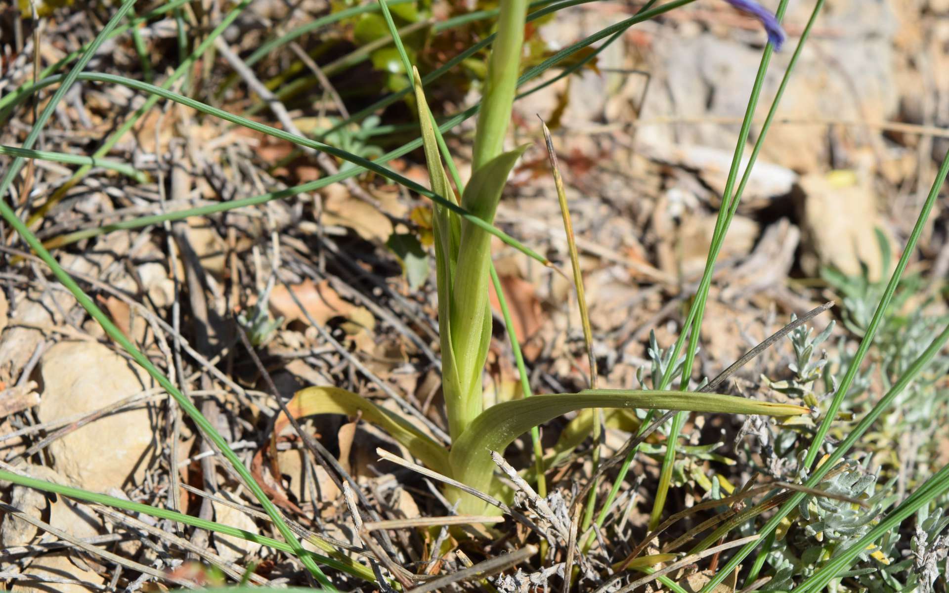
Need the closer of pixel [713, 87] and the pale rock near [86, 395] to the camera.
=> The pale rock near [86, 395]
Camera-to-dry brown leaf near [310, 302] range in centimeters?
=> ~28.6 centimetres
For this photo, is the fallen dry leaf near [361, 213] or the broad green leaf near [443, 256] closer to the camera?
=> The broad green leaf
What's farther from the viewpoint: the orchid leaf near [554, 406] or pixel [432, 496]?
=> Pixel [432, 496]
